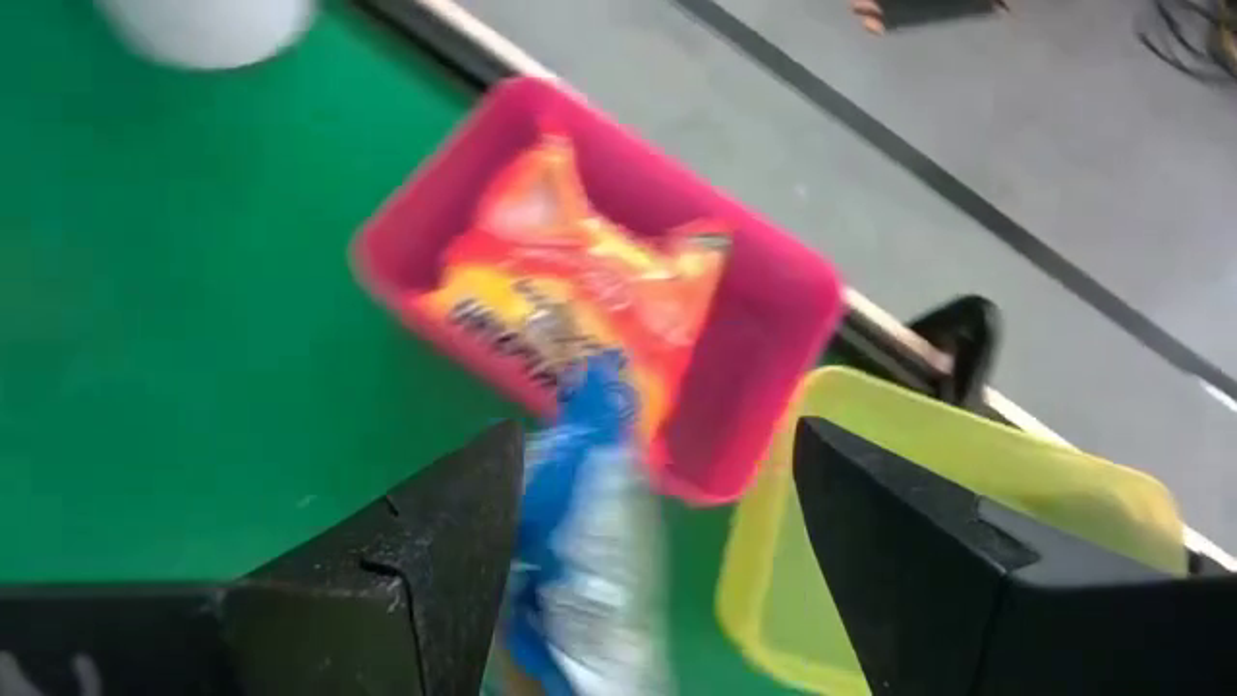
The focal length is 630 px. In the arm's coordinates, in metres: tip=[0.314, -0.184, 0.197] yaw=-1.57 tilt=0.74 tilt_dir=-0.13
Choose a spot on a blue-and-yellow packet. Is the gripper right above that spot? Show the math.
Blue-and-yellow packet: at (590, 542)
Spot straight below the gripper: (634, 495)
Gap right in the picture ≈ -0.011 m
Gap up in the picture ≈ -0.011 m
Picture right, in the arm's axes = (cos(yaw), sin(yaw)) = (cos(-1.57), sin(-1.57)) = (0.001, -1.000)
Picture up, in the arm's axes = (-sin(yaw), cos(yaw)) = (1.000, 0.001)
Move = gap right × picture right + gap up × picture up = -0.011 × (0.001, -1.000) + (-0.011) × (1.000, 0.001) = (-0.011, 0.011) m
Goal = tip + move = (0.314, -0.184) + (-0.011, 0.011) = (0.303, -0.173) m
Length of the move = √((-0.011)² + 0.011²) = 0.016 m
Lined up (within 0.02 m)? 0.016 < 0.02, so yes
